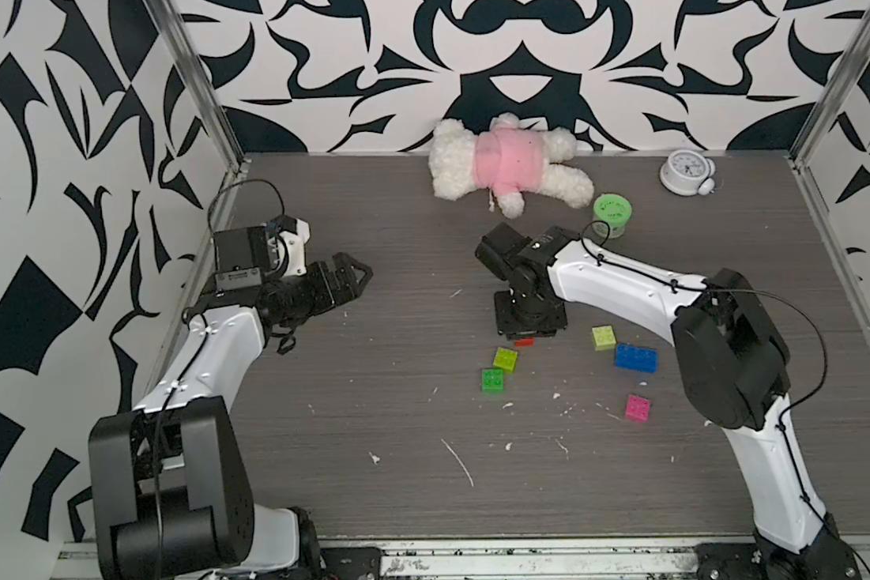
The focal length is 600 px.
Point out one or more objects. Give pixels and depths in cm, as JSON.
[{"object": "green lego brick", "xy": [493, 378], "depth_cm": 90.9}, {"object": "pink lego brick", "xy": [639, 408], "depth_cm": 88.0}, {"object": "white teddy bear pink shirt", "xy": [508, 160], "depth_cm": 109.9}, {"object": "blue lego brick", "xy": [647, 363], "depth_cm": 92.8}, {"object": "white alarm clock", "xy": [687, 171], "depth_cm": 116.3}, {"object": "green lidded jar", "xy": [613, 212], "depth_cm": 107.7}]
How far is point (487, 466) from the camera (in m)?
0.848
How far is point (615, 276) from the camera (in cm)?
63.6
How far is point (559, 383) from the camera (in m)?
0.926
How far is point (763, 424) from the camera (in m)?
0.575
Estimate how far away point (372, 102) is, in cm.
117.7
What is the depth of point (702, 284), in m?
0.583
